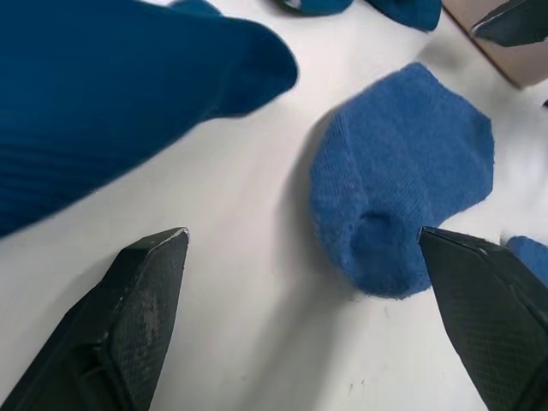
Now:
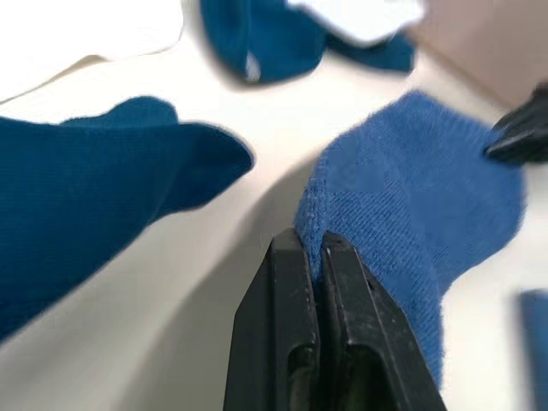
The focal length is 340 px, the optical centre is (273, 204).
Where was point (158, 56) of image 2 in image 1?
out of view
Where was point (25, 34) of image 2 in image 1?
out of view
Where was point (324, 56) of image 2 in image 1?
[354, 2]
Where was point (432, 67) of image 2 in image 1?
[452, 30]
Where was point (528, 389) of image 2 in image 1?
hidden
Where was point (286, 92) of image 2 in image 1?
[317, 28]
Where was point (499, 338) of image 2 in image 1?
hidden
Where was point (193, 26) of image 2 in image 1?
out of view
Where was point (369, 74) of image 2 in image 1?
[394, 26]
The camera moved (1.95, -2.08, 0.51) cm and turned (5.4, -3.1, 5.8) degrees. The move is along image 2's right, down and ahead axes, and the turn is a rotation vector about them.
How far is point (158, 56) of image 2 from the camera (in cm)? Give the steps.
In image 1: out of view, so can't triangulate
Depth by eye ≈ 17.5 cm
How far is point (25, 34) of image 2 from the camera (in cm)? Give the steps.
In image 1: out of view, so can't triangulate
Depth by eye ≈ 14.5 cm
